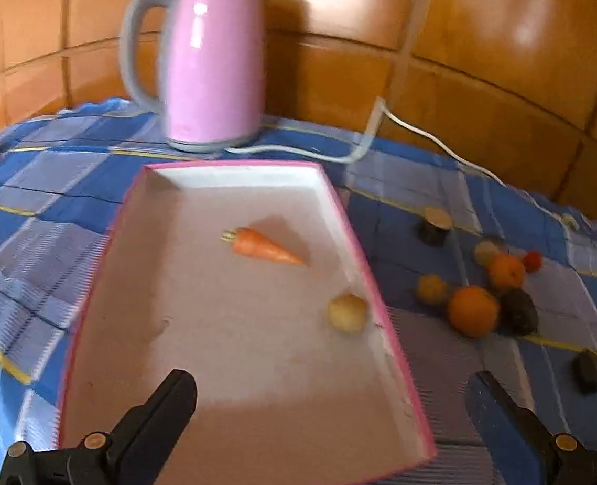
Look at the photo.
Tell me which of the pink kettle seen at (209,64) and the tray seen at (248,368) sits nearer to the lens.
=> the tray
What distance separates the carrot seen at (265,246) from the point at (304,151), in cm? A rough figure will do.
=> 21cm
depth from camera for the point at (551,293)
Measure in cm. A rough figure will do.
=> 28cm
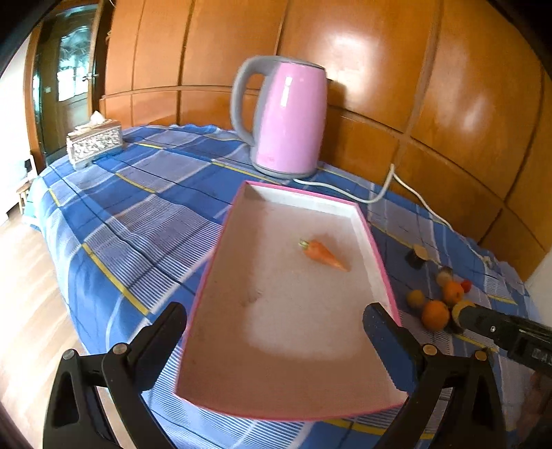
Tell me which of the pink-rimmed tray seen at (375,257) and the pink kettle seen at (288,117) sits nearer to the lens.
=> the pink-rimmed tray
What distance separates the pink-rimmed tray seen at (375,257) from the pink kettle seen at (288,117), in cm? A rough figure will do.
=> 28cm
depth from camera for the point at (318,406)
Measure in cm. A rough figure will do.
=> 13cm
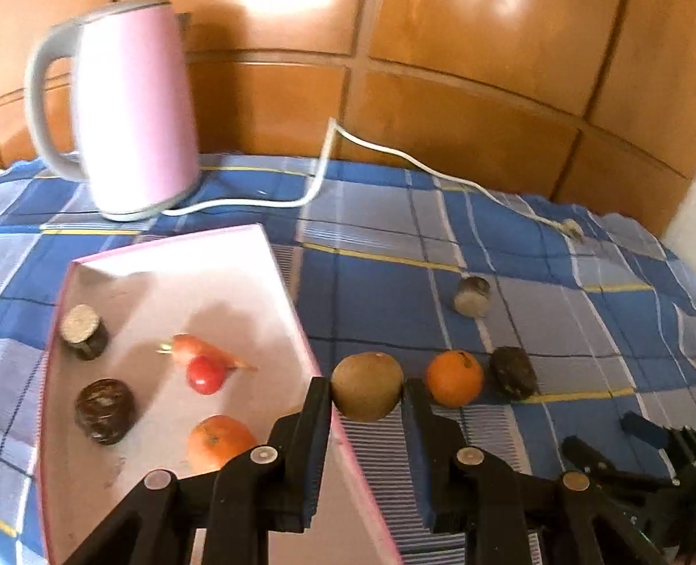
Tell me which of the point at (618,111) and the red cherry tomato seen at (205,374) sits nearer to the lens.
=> the red cherry tomato seen at (205,374)
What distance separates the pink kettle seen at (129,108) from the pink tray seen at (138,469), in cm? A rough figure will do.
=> 32cm
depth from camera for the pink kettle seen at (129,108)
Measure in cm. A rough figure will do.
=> 27cm
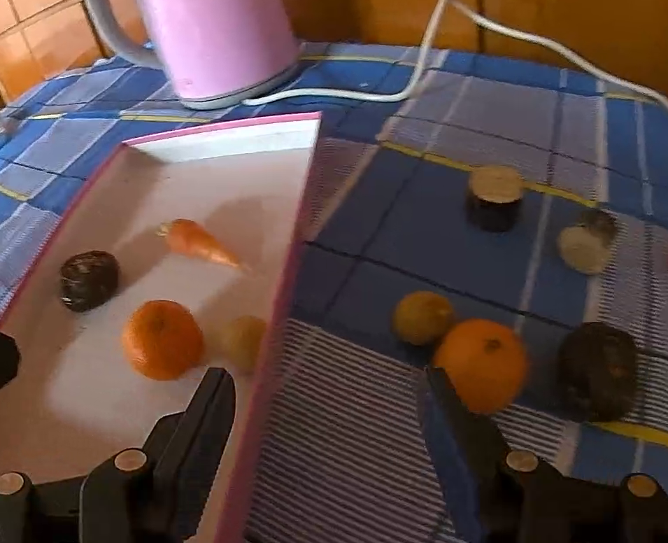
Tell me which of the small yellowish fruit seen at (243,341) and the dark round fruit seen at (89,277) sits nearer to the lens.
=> the small yellowish fruit
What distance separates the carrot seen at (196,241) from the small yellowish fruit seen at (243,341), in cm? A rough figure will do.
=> 9cm
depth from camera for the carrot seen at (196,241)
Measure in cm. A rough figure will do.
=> 25cm
